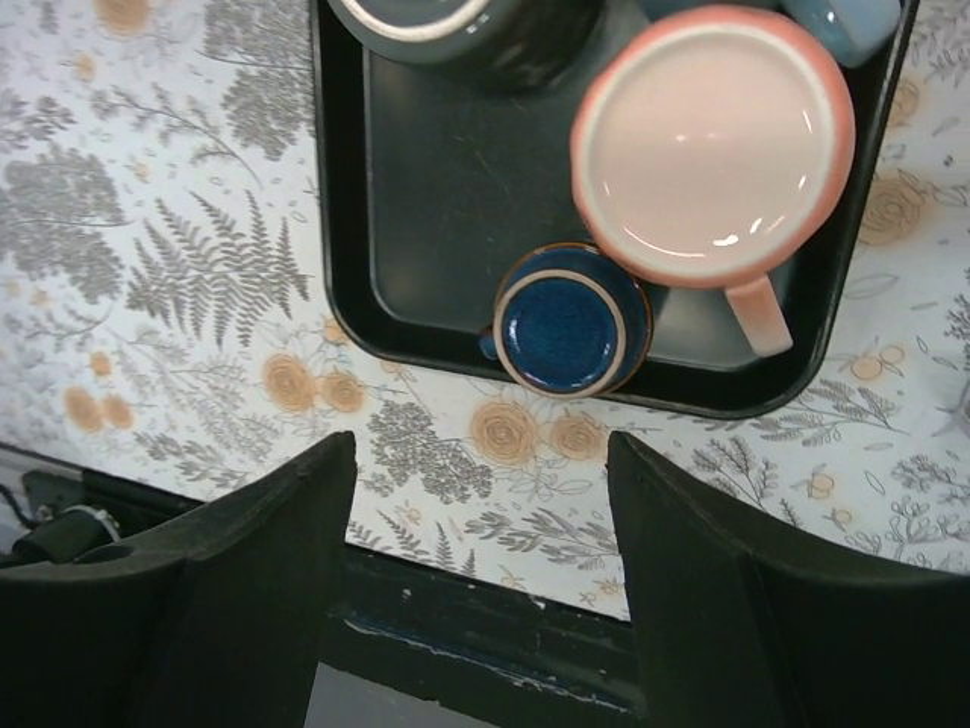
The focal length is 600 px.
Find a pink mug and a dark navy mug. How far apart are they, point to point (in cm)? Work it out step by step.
Pink mug: at (713, 143), depth ≈ 17.2 cm
Dark navy mug: at (570, 332), depth ≈ 21.9 cm
Gap across the image ≈ 6.3 cm
Depth gap = 21.9 − 17.2 = 4.7 cm
Distance = √(gap across the image² + depth gap²) = √(6.3² + 4.7²) = 7.9 cm
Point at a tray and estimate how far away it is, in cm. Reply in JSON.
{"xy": [446, 175], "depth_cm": 29.7}
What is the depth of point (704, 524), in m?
0.088
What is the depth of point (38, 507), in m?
0.533
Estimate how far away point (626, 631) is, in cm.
35.6
